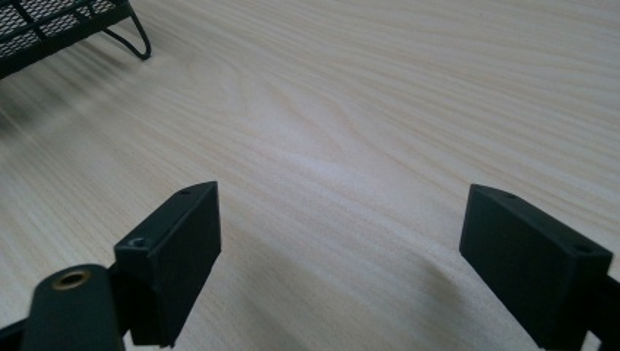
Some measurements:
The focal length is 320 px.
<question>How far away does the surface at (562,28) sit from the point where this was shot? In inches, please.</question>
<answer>7 inches</answer>
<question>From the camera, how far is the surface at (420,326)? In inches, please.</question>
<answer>4 inches</answer>
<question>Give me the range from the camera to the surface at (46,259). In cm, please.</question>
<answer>12 centimetres</answer>
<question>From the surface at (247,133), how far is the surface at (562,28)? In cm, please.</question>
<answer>19 centimetres</answer>
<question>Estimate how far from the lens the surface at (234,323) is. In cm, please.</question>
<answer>10 centimetres</answer>
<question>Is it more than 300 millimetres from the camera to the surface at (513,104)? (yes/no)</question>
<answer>No</answer>
